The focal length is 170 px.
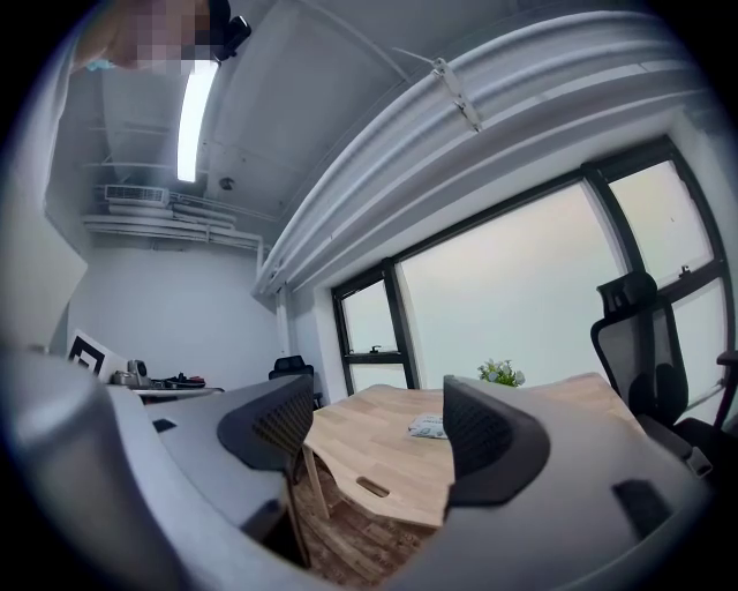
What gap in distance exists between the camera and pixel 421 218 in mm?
1041

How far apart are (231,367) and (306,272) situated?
1.650 meters

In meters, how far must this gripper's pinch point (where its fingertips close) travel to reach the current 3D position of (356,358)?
1.904

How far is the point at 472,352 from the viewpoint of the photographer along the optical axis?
1119mm

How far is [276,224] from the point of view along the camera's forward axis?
2.636 meters

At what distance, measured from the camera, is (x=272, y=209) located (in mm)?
2425

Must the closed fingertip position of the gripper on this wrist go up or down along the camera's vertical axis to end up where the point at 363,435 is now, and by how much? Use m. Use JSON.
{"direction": "down", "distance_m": 0.524}

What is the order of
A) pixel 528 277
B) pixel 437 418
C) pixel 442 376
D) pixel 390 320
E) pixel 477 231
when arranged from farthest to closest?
pixel 390 320 > pixel 442 376 > pixel 477 231 > pixel 528 277 > pixel 437 418

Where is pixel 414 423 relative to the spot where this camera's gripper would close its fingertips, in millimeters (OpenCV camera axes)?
(163, 438, 465)

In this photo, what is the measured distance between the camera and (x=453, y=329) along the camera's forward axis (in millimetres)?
1224

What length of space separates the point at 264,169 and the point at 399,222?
1989mm

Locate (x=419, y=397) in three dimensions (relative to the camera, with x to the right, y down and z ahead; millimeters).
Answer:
(255, 578, 882)

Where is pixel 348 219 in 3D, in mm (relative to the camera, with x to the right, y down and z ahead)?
(-193, -580, 1281)

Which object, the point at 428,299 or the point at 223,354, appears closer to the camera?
the point at 428,299

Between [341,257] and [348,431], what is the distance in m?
1.368

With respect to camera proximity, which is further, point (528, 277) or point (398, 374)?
point (398, 374)

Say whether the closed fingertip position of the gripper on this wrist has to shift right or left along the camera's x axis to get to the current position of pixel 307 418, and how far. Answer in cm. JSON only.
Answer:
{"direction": "left", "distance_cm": 2.8}

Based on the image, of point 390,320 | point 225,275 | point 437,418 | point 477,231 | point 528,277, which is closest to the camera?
point 437,418

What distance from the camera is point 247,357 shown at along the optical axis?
80.15 inches

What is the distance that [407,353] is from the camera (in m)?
1.382

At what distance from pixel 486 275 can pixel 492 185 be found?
57.4cm

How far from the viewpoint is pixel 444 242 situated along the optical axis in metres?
1.278

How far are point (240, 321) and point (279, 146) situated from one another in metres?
2.324

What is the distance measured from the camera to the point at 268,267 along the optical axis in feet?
5.561

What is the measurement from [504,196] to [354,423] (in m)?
1.544

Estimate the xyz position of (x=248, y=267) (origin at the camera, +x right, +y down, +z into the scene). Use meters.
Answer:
(-1.967, -0.432, 2.381)

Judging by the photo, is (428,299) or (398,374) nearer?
(428,299)
